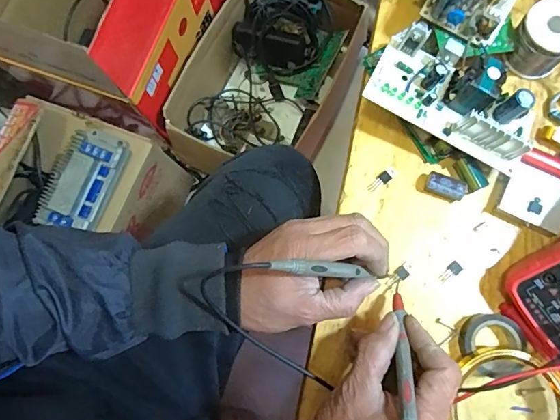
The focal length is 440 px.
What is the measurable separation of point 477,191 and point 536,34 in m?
0.145

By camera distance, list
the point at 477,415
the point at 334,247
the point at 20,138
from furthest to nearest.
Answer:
1. the point at 20,138
2. the point at 477,415
3. the point at 334,247

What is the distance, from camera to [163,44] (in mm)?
763

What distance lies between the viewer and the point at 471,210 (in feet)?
1.287

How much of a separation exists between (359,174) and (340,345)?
5.94 inches

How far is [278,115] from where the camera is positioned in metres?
0.963

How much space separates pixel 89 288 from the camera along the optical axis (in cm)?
32.2

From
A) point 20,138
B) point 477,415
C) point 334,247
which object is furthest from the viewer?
point 20,138

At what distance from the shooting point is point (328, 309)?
0.332 meters

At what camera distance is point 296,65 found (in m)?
0.922

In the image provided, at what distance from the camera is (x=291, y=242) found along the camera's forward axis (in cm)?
32.6

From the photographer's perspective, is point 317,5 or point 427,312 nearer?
point 427,312

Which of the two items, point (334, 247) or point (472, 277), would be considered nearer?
point (334, 247)

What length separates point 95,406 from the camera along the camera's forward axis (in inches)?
17.16

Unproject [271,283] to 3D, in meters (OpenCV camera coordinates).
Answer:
(-0.006, 0.053, 0.328)

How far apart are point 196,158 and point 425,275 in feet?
1.854

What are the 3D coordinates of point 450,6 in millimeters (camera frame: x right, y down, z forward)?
(147, -175, 363)

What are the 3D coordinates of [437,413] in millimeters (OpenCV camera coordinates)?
(103, 132, 293)

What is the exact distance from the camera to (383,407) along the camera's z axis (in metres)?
0.304

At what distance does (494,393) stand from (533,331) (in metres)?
0.061

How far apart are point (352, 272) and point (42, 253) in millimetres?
230

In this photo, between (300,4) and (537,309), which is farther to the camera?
(300,4)

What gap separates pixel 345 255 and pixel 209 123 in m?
0.689
